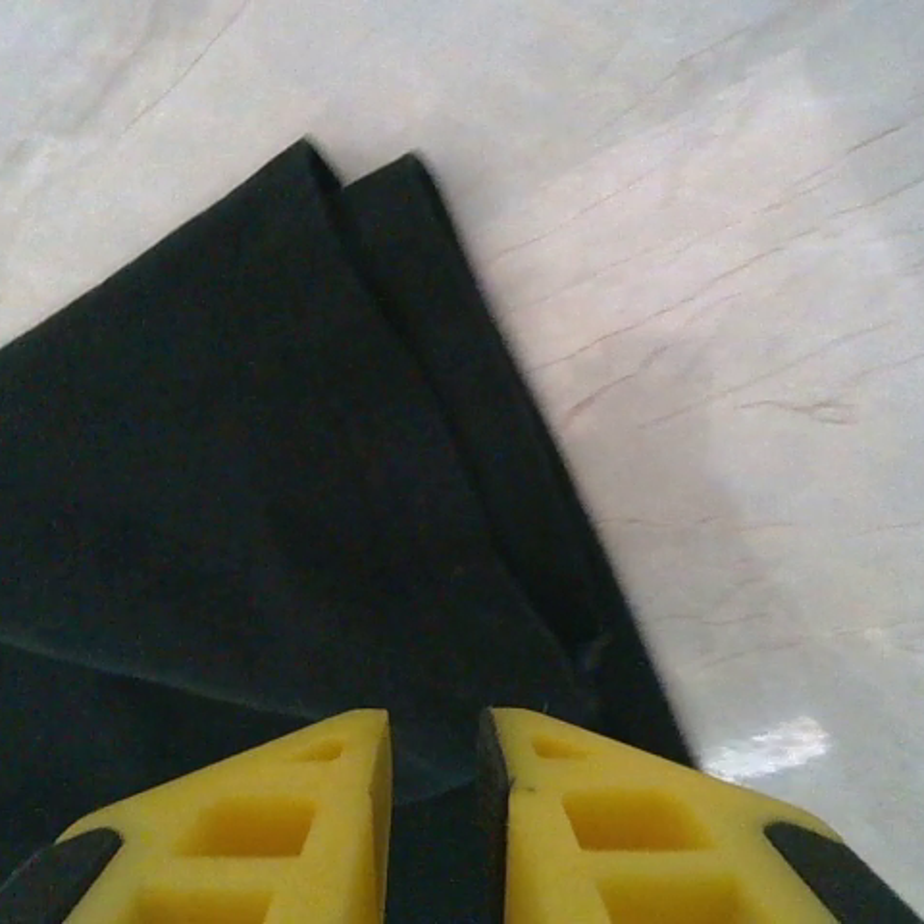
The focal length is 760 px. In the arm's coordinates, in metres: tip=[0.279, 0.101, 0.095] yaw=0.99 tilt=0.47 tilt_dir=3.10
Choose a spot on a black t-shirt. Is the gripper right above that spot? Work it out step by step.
Black t-shirt: at (203, 520)
Spot straight below the gripper: (518, 608)
Gap right in the image ≈ -0.077 m
Gap up in the image ≈ 0.017 m
Image right, in the arm's axes = (cos(yaw), sin(yaw)) = (cos(0.99), sin(0.99)) = (0.549, 0.836)
Image up, in the arm's axes = (-sin(yaw), cos(yaw)) = (-0.836, 0.549)
Move = gap right × image right + gap up × image up = -0.077 × (0.549, 0.836) + 0.017 × (-0.836, 0.549) = (-0.056, -0.055) m
Target = tip + move = (0.279, 0.101) + (-0.056, -0.055) = (0.223, 0.046) m
Length of the move = √((-0.056)² + (-0.055)²) = 0.078 m
Lined up (within 0.02 m)? 0.078 ≥ 0.02, so no
